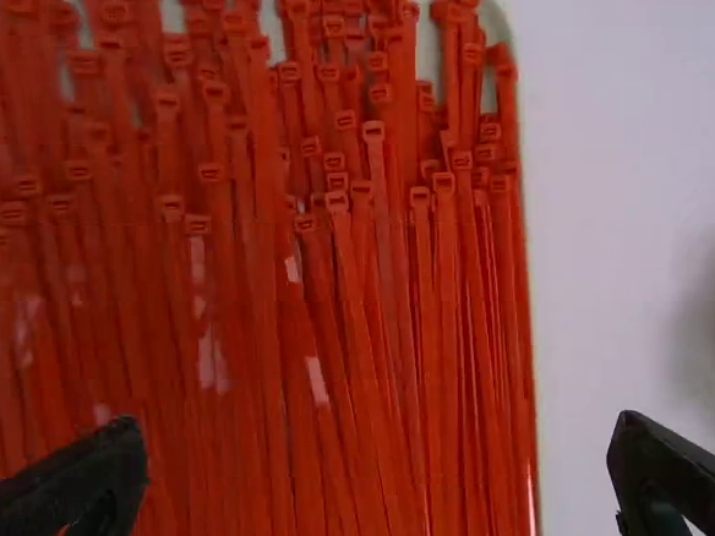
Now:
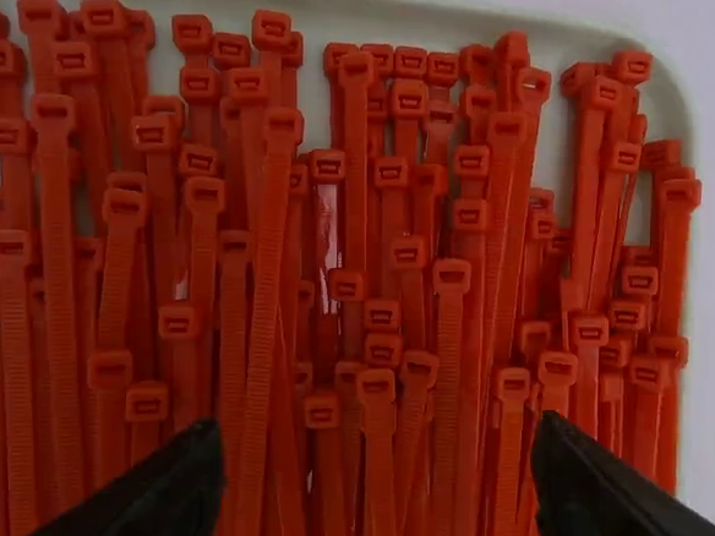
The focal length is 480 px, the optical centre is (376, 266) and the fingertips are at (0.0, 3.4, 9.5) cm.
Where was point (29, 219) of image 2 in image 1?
[105, 116]
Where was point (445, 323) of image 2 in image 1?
[373, 161]
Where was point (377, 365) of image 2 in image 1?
[336, 190]
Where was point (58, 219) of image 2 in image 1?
[124, 114]
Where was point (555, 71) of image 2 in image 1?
[423, 3]
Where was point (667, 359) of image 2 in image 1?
[510, 173]
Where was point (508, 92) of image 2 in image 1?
[394, 16]
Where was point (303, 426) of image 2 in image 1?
[294, 231]
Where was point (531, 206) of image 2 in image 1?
[419, 90]
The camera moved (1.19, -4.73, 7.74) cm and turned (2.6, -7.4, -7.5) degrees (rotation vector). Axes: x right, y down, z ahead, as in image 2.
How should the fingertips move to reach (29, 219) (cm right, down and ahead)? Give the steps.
In image 1: (105, 116)
Lens distortion: small
With the camera's turn undone = (105, 116) rotated by (-2.6, 7.4, 7.5) degrees = (203, 120)
Parallax in x = 203 - 29 = 174 px
Pixels from centre = 203 - 376 = -173 px
Depth = (focal length * move right - pixels from centre * move ahead) / parallax = (480 * 1.19 - (-173) * 7.74) / 174 = (571.2 - (-1339.02)) / 174 = 1910.22 / 174 = 11.0 cm
Right of the camera = (x - centre x) * depth / focal length = (29 - 376) * 11.0 / 480 = -8.0 cm
Down from the camera = (y - centre y) * depth / focal length = (219 - 266) * 11.0 / 480 = -1.1 cm
From the fingertips = (right, down, depth) - fingertips = (-8.0, -1.1, 11.0) - (0.0, 3.4, 9.5) = (-8.0, -4.5, 1.5) cm
Is that point where the fingertips would close? no
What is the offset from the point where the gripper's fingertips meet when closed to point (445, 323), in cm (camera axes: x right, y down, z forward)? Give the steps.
In image 1: (373, 161)
Lens distortion: small
With the camera's turn undone = (373, 161) rotated by (-2.6, 7.4, 7.5) degrees = (447, 187)
Parallax in y = 187 - 323 = -136 px
Pixels from centre = 187 - 266 = -79 px
Depth = (focal length * move down - pixels from centre * move ahead) / parallax = (480 * (-4.73) - (-79) * 7.74) / (-136) = (-2270.4 - (-611.46)) / (-136) = -1658.94 / (-136) = 12.2 cm
Right of the camera = (x - centre x) * depth / focal length = (445 - 376) * 12.2 / 480 = 1.8 cm
Down from the camera = (y - centre y) * depth / focal length = (323 - 266) * 12.2 / 480 = 1.4 cm
From the fingertips = (right, down, depth) - fingertips = (1.8, 1.4, 12.2) - (0.0, 3.4, 9.5) = (1.8, -2.0, 2.7) cm
Is that point where the fingertips would close? no
